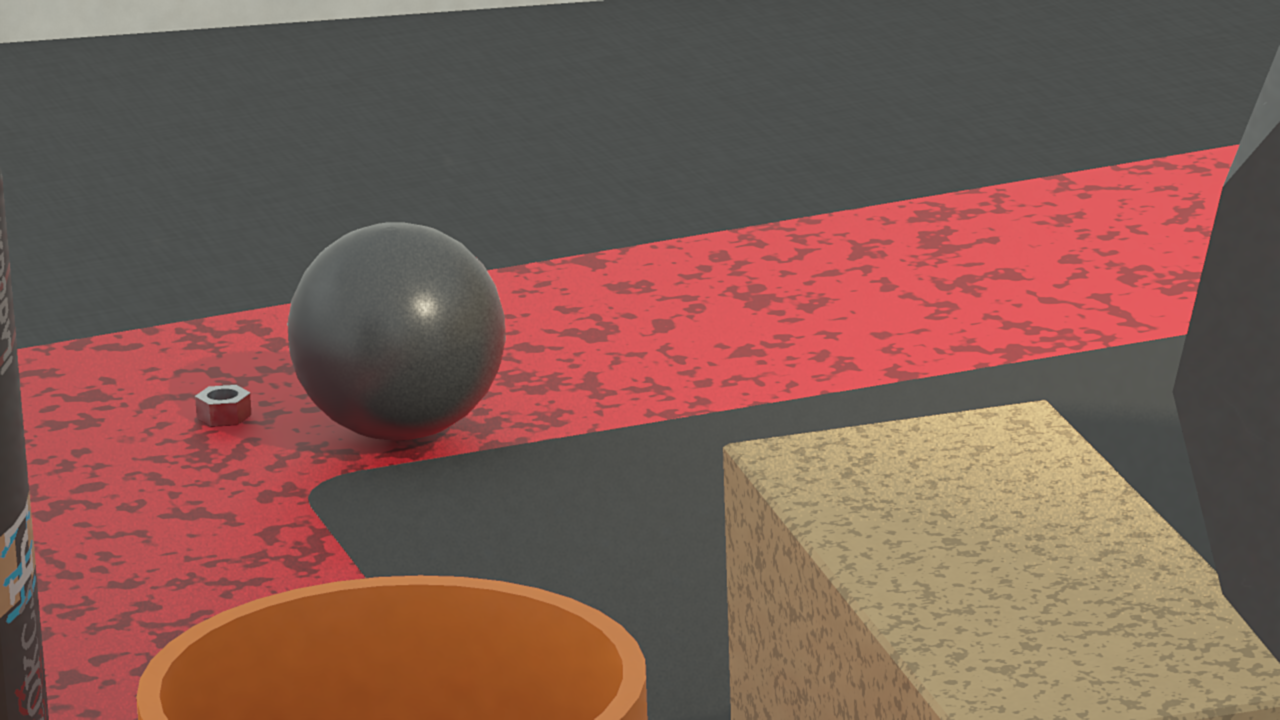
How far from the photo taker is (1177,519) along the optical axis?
2.981 feet

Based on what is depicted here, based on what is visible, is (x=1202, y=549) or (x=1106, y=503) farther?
(x=1202, y=549)

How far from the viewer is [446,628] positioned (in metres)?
0.670

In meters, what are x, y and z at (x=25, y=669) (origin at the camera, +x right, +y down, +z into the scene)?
(-0.096, 0.048, 0.752)

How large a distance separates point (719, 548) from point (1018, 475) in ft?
0.548

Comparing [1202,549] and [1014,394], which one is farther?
[1014,394]

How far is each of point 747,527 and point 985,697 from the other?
0.298 ft

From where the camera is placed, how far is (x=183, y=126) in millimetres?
3885

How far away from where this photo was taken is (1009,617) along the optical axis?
0.694 m

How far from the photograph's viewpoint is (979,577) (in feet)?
2.320

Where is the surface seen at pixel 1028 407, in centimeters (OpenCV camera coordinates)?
(6.2, 0.8, 76.9)

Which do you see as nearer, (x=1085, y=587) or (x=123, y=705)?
(x=1085, y=587)

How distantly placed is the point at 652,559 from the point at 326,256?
0.098 m

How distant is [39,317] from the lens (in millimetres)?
3485

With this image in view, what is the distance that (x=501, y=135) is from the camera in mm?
3836

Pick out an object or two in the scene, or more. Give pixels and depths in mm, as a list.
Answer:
- ball (396,331): 933 mm

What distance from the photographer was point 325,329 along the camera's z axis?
93.7 cm

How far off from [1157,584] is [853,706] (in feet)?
0.157
